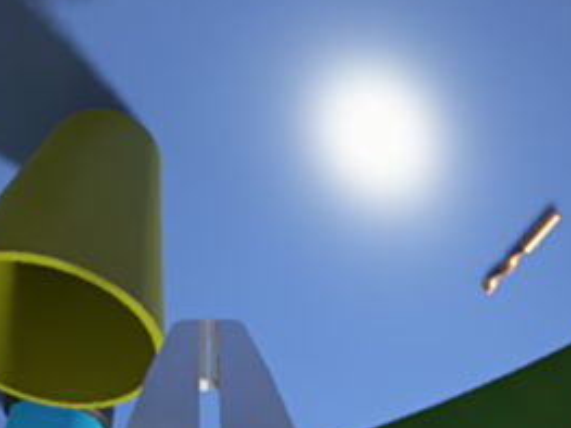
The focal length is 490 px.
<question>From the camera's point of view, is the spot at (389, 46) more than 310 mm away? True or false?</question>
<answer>False.</answer>
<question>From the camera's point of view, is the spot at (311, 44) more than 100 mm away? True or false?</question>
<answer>True.</answer>
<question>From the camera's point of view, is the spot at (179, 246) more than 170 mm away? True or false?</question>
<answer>True.</answer>
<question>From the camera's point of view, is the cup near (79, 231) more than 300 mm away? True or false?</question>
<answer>False.</answer>
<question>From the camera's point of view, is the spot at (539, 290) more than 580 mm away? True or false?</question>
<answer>False.</answer>
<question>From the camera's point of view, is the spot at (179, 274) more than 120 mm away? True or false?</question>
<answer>True.</answer>
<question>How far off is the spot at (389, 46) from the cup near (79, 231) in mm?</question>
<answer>Roughly 143 mm.</answer>
